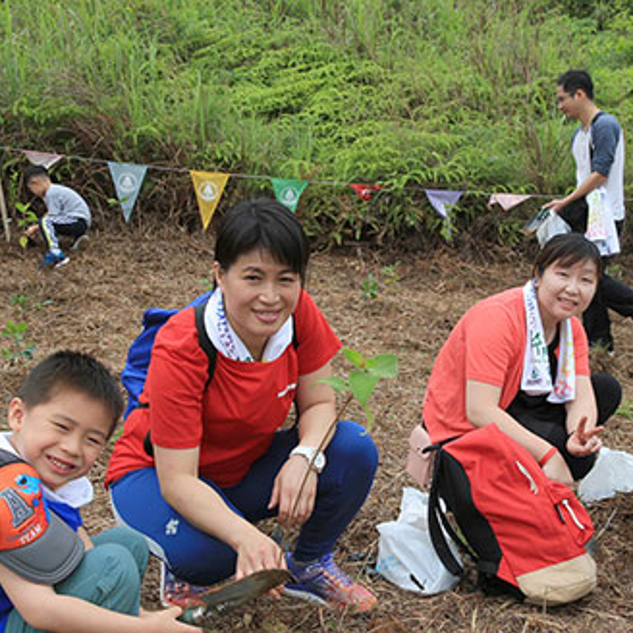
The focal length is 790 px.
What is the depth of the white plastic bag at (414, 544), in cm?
270.7
